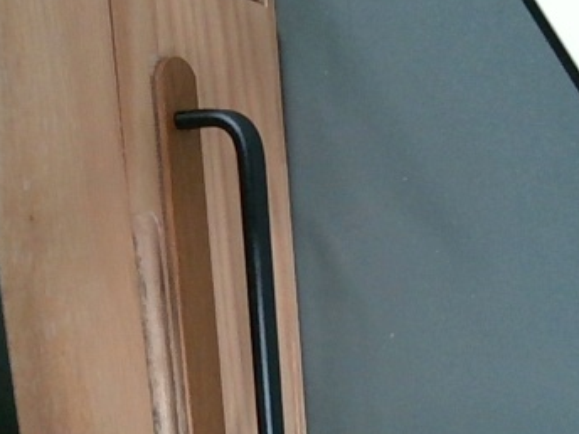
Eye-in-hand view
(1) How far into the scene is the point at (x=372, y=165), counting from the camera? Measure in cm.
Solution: 36.5 centimetres
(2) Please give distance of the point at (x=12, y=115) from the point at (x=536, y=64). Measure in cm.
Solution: 25.7 centimetres
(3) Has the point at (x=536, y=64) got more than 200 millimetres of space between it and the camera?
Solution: yes
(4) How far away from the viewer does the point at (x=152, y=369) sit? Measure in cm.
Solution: 23.1 centimetres
